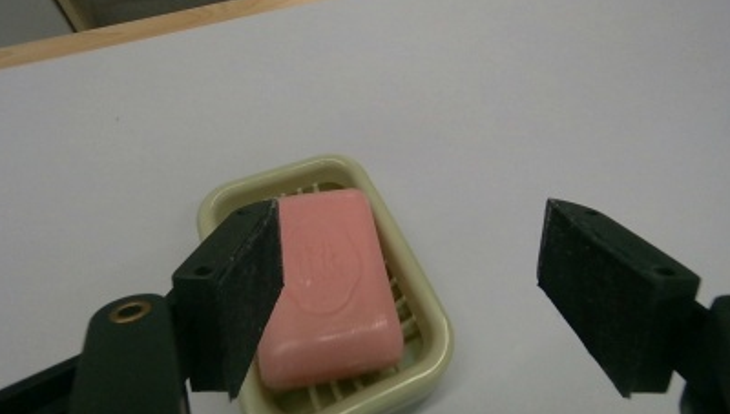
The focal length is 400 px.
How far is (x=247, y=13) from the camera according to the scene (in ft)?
1.17

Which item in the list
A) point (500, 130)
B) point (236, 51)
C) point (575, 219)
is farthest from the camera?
point (236, 51)

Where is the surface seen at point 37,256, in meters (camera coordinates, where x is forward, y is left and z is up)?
(0.204, 0.168, -0.025)

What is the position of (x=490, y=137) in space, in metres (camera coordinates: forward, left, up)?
(0.265, -0.084, 0.047)

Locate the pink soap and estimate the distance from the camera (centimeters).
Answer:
(333, 285), 15.4 centimeters

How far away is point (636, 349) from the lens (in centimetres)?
6.9

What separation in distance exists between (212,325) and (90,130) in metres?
0.25

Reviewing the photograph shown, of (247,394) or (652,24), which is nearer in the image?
(247,394)

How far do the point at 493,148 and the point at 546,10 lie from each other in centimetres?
19.8

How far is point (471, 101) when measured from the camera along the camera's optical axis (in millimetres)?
285

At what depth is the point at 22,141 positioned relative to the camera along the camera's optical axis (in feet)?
0.81

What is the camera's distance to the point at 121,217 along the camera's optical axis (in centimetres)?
21.9

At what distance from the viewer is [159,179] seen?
0.23 metres

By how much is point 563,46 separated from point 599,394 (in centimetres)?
27.5

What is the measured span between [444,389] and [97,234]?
194 millimetres

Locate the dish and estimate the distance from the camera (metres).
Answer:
(433, 343), 0.156 metres

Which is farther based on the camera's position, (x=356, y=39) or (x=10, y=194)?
(x=356, y=39)

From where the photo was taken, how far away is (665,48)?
0.33 metres

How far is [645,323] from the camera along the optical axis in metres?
0.07
